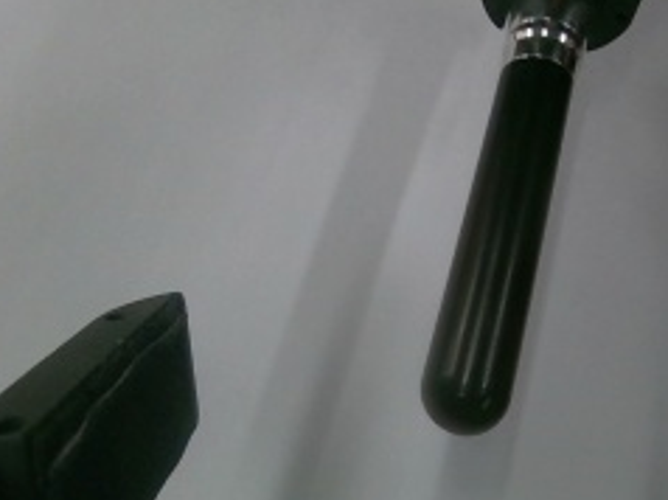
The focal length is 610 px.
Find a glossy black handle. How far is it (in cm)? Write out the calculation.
Position in the image: (472, 355)
Opposite edges: (462, 238), (536, 254)
Size in the image = √((536 − 462)² + (254 − 238)²) = 76 px
True size ≈ 1.4 cm
Distance from the camera = focal length × true size ÷ size in the image = 610 × 1.4 ÷ 76 = 11.2 cm
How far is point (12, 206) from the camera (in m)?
0.176
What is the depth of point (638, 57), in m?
0.214
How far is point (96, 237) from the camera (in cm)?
17.5
